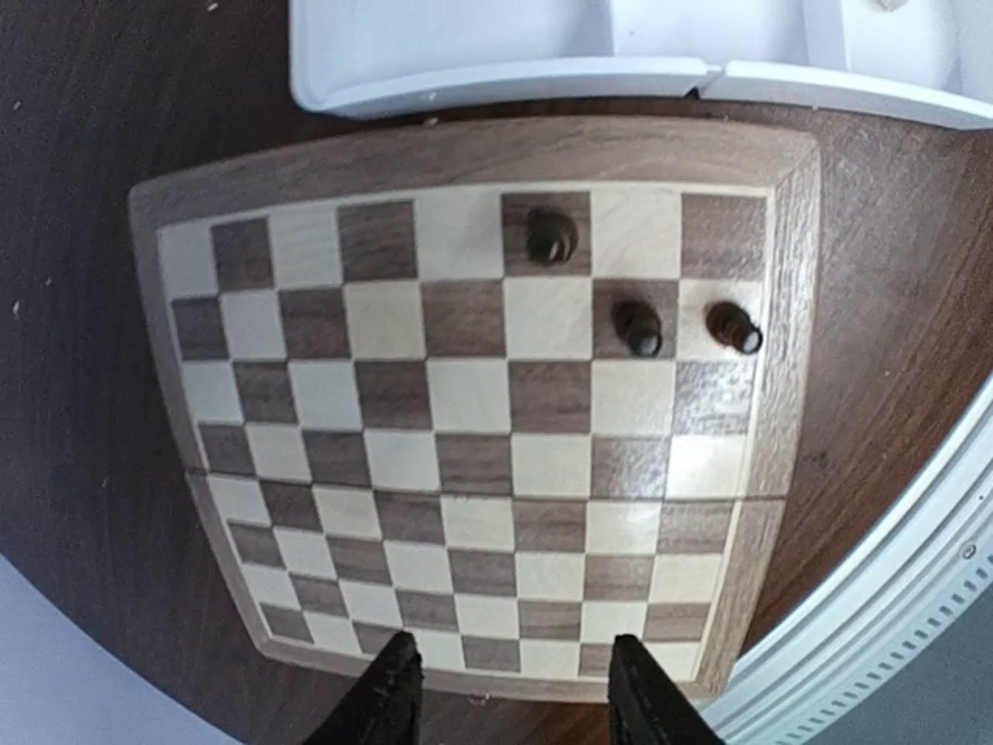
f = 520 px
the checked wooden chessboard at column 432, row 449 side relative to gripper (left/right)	left
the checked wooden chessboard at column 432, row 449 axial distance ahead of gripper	11.5cm
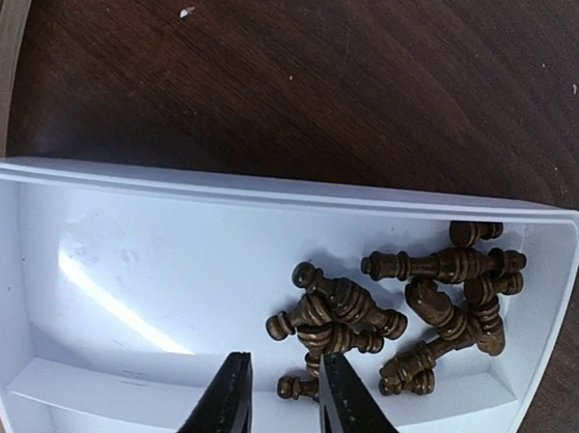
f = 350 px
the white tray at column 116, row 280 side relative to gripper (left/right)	left
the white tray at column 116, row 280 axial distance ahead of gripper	4.8cm
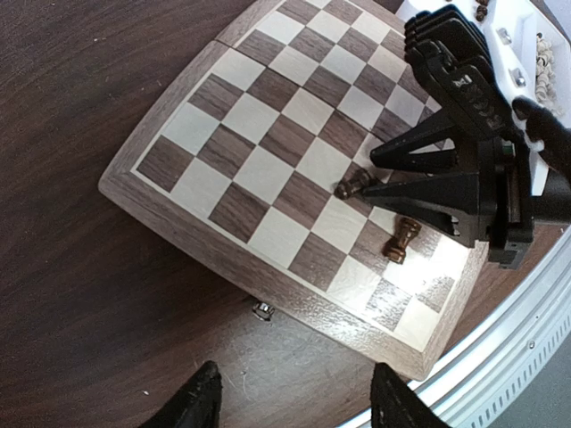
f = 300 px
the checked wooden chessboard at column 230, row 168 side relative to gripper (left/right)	left
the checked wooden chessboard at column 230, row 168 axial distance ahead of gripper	12.8cm
